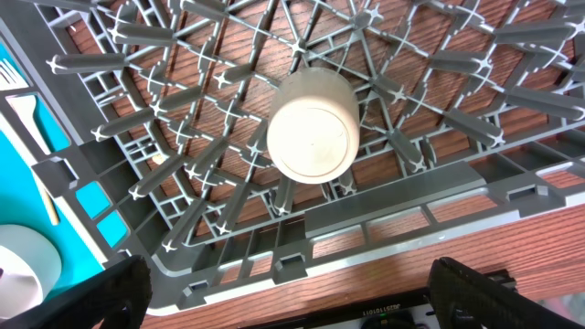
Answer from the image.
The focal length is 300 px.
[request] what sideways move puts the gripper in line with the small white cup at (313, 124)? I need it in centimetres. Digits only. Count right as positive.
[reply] +1.3
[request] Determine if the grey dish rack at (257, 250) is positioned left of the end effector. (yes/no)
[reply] yes
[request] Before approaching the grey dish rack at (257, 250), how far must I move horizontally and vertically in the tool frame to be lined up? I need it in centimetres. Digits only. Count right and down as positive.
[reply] -3.4, +13.1
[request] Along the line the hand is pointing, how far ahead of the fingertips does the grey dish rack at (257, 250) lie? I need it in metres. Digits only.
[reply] 0.160
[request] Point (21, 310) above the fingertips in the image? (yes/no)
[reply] no
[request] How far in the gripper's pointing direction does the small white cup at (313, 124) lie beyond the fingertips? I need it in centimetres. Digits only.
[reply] 9.6
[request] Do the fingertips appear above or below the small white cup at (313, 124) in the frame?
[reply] below
